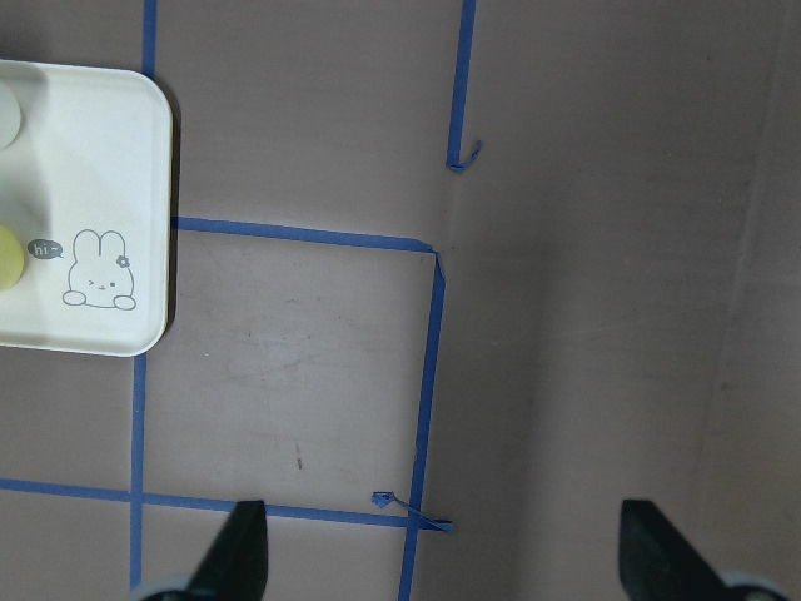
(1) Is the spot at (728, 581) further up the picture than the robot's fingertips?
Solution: no
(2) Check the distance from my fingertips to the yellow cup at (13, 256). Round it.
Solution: about 0.44 m
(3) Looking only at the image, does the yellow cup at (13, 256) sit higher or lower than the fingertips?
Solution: higher
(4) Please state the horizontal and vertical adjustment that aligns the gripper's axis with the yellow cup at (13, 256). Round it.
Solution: left: 0.32 m / up: 0.06 m
